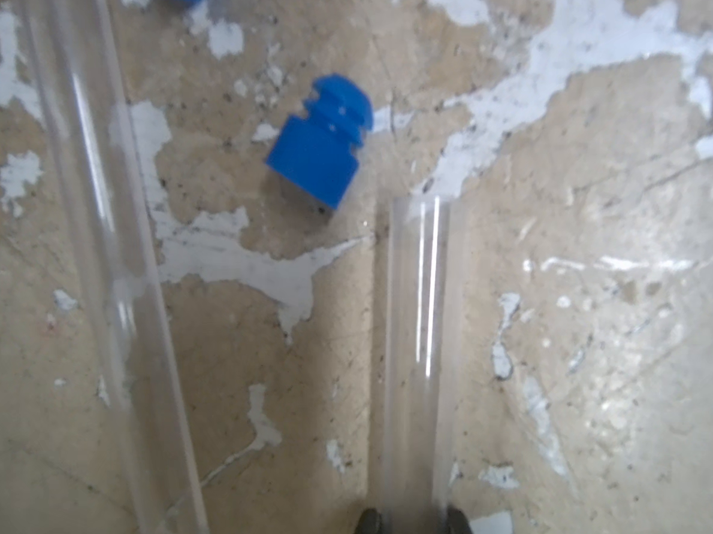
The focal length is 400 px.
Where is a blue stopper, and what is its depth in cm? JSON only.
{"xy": [311, 158], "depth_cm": 7.9}
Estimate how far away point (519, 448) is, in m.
0.092
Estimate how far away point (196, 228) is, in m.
0.094
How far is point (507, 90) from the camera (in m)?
0.081
